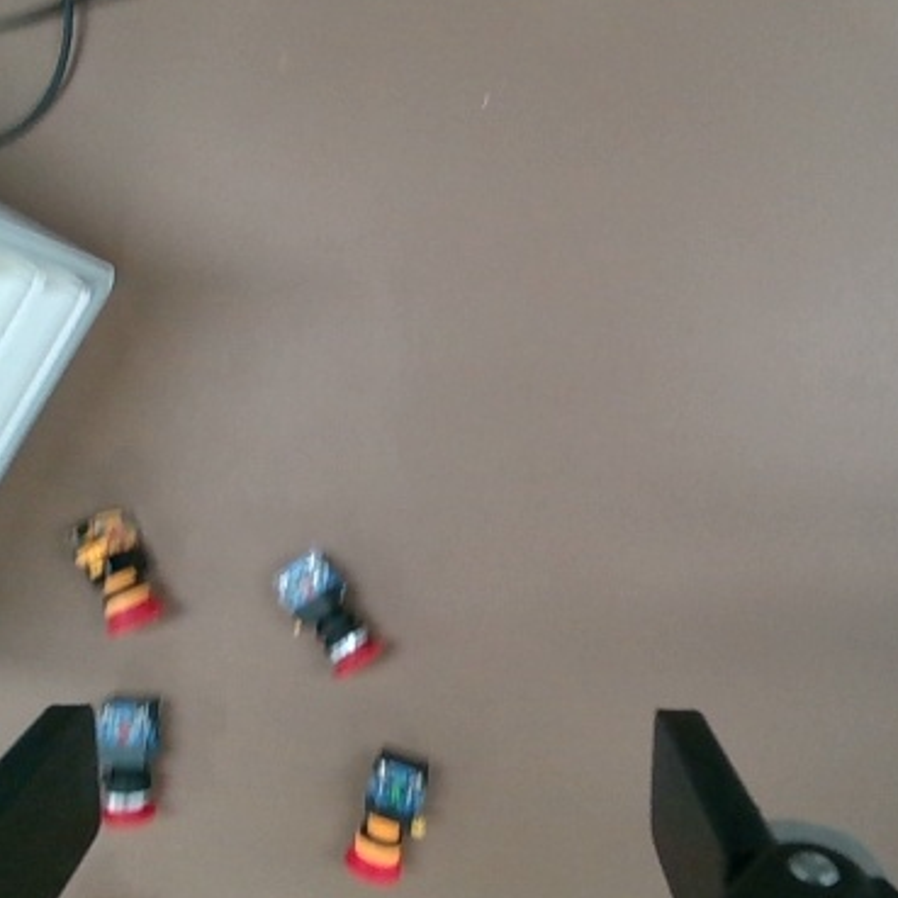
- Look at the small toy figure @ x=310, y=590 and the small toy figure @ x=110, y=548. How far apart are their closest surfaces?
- 78mm
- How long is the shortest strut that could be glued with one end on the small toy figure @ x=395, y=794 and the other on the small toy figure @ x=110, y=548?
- 168mm
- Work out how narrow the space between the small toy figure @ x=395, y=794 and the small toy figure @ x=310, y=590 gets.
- 54mm
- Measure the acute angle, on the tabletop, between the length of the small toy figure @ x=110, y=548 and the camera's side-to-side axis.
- 67 deg
